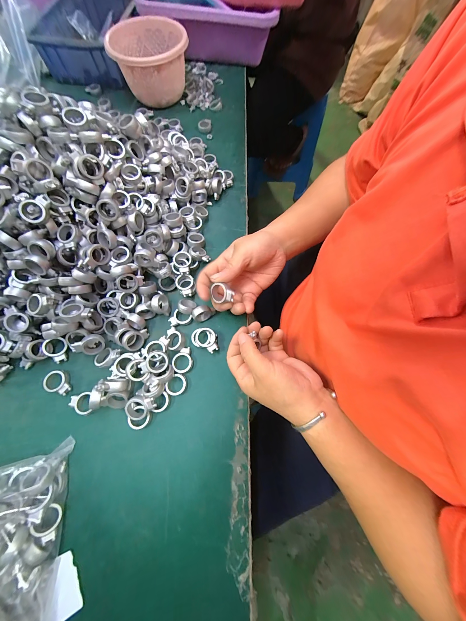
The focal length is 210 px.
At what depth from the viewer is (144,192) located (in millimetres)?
315

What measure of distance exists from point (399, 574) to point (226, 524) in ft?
0.508

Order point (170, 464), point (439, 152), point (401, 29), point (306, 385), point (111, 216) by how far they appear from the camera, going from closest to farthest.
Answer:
point (439, 152)
point (306, 385)
point (170, 464)
point (111, 216)
point (401, 29)

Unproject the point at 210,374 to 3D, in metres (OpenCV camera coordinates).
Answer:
(-0.029, 0.084, 0.286)

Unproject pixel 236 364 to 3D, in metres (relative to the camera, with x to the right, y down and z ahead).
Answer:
(0.005, 0.063, 0.254)

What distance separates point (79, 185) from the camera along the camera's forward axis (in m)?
0.259

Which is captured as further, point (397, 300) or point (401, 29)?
point (401, 29)

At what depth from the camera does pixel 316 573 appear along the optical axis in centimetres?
82.2

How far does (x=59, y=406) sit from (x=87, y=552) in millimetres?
154

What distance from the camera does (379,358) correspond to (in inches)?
6.62

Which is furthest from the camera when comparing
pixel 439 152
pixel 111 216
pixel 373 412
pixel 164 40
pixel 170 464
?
pixel 164 40

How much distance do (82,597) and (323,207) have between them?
499mm

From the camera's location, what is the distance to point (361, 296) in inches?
7.73

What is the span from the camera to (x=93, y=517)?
0.786 ft

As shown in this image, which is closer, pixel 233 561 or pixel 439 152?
pixel 439 152

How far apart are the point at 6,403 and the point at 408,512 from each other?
0.441 metres

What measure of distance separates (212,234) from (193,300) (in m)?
0.126

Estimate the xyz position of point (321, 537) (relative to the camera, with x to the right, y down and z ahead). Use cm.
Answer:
(34.0, 87.2, 83.8)

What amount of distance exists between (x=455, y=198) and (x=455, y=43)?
0.395ft

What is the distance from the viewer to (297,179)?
114.4 cm

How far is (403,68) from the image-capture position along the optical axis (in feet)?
3.144

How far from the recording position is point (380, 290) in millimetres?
180

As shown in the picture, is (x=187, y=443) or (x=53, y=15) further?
(x=53, y=15)
